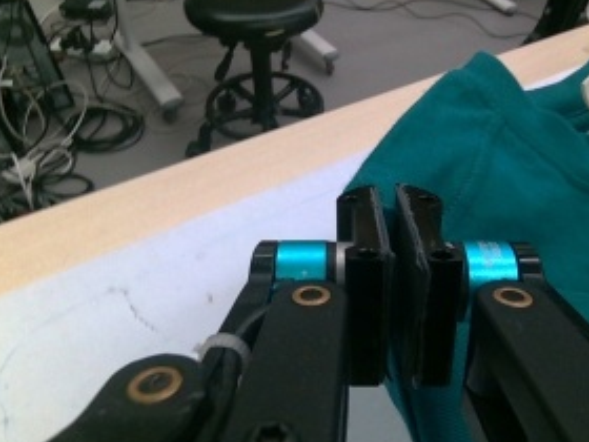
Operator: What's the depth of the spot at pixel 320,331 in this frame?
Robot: 0.06 meters
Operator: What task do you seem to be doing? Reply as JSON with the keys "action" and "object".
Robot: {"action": "handling", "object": "green cloth garment"}
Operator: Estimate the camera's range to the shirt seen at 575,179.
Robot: 0.20 meters
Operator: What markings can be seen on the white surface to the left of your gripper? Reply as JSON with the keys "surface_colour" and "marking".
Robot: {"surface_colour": "white", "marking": "faint dark lines and small smudges"}
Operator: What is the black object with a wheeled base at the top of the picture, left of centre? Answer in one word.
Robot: Stool
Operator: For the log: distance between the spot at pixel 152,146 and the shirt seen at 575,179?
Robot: 1.30 meters
